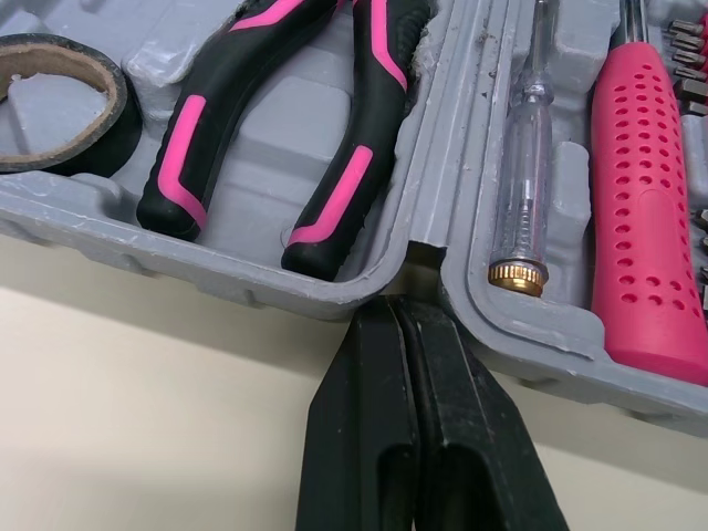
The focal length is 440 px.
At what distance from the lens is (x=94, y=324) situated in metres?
0.094

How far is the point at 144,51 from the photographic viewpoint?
0.111 metres

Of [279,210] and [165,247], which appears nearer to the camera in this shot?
[165,247]

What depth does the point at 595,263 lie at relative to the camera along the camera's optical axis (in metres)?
0.108

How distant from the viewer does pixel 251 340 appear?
0.317 ft

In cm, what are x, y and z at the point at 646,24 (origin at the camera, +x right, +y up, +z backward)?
(9.6, 7.9, -14.3)

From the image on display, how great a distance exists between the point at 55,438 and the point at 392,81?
0.109 m

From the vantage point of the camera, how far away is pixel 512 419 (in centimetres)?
6.2

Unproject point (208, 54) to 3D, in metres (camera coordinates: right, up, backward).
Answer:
(-0.036, 0.052, -0.108)

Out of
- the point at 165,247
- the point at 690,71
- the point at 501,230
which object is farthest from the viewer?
the point at 690,71

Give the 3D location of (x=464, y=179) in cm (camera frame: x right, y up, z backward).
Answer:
(2.5, 2.0, -10.0)

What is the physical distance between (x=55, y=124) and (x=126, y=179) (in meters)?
0.019

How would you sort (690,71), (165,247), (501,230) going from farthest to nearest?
1. (690,71)
2. (501,230)
3. (165,247)

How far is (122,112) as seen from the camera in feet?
0.334

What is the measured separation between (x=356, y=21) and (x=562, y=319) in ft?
0.320

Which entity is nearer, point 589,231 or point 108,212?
point 108,212

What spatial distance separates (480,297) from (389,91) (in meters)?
0.058

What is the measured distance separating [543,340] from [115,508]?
8.6 cm

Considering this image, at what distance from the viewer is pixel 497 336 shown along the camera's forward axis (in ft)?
0.269

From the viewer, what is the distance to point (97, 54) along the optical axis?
0.107 metres

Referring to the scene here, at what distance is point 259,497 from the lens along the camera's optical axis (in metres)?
0.084

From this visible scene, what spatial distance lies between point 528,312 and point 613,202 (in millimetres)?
46

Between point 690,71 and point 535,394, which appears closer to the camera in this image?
point 535,394
